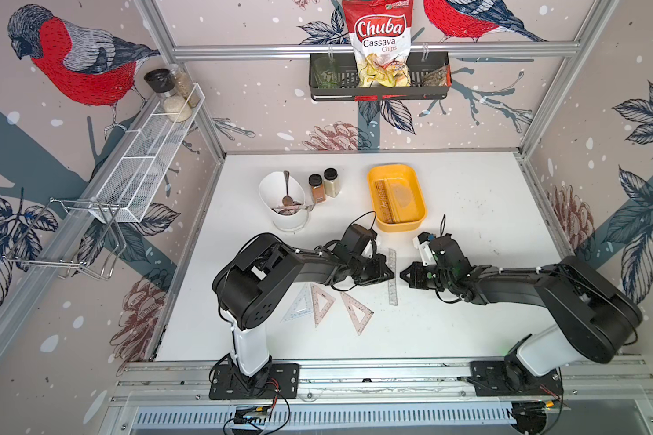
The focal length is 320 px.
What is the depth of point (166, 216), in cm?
95.3
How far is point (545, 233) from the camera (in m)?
1.007
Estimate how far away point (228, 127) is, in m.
1.199
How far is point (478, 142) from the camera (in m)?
1.256
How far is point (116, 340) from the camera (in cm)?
75.0
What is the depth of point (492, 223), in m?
1.039
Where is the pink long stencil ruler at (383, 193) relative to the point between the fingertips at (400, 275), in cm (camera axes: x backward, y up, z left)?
-18.7, 22.4, 3.3
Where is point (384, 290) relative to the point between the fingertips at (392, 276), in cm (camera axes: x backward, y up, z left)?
1.3, -3.4, 2.6
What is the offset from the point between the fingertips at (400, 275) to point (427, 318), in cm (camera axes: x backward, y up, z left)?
6.2, -9.5, -6.2
